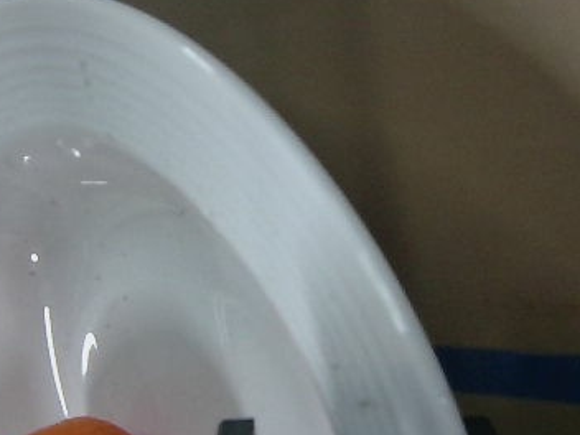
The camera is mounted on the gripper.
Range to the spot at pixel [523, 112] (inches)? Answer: About 6 in.
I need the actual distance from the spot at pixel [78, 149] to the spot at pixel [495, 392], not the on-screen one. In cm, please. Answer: About 11 cm.
